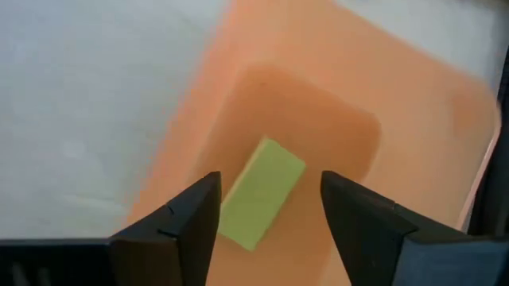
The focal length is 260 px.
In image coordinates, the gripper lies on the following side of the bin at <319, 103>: left.
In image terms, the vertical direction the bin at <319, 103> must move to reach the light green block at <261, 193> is down.
